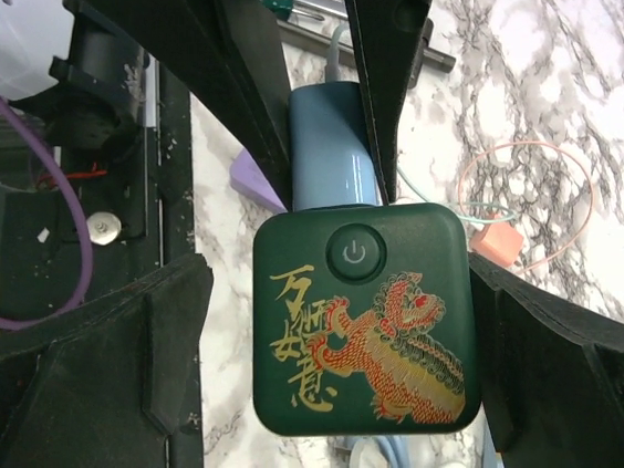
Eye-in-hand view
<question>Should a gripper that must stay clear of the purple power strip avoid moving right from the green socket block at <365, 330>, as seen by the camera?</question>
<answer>no</answer>
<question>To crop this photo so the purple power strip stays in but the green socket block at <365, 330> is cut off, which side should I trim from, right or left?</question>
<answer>right</answer>
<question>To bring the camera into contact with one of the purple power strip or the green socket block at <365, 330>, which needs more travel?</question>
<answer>the purple power strip</answer>
